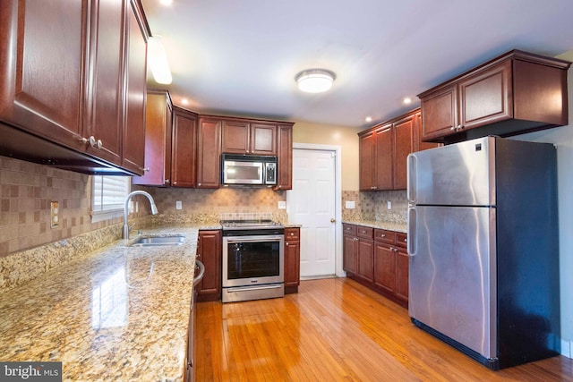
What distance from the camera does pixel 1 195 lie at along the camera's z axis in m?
1.00

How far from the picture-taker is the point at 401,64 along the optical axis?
2.42 m

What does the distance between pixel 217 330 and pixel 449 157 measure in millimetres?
2596

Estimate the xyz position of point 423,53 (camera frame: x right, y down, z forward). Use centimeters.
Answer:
(112, -114, 223)

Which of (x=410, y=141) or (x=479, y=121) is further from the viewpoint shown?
(x=410, y=141)

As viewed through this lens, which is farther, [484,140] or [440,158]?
[440,158]

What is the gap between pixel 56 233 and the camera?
53.7 inches

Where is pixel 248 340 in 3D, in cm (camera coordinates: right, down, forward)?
(-33, 131, 236)

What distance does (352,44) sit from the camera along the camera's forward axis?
6.93 feet

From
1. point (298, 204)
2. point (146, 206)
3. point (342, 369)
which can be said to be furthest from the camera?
point (298, 204)

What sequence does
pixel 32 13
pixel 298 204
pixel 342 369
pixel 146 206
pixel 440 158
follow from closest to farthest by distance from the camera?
pixel 32 13 → pixel 342 369 → pixel 440 158 → pixel 146 206 → pixel 298 204

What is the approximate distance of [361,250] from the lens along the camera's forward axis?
3840mm

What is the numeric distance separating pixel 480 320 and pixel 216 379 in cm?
197

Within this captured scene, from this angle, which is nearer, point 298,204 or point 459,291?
point 459,291

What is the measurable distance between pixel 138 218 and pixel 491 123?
3.50 metres

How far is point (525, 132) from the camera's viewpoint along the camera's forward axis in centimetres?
243

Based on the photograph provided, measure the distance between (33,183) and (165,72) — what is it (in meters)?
1.44

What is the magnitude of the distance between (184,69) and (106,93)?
174cm

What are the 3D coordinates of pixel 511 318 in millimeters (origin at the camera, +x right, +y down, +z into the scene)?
(1688, 960, 2027)

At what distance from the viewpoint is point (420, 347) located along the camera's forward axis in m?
2.27

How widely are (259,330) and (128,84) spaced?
2265mm

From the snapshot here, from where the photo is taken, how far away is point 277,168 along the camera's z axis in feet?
12.3

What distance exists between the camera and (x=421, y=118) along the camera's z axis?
2.99 m
